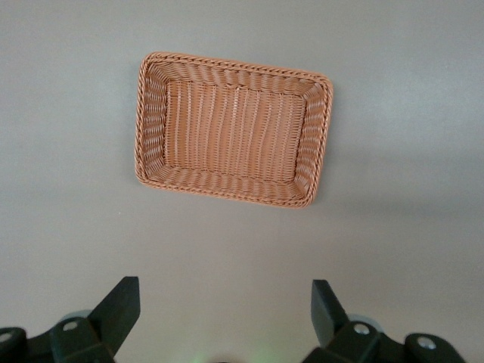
What is the depth gap between the gripper fingertips and the brown basket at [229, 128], along the approach direction only? In cm, please. 42.2
Which direction along the image's vertical axis must the gripper shift to point at the brown basket? up
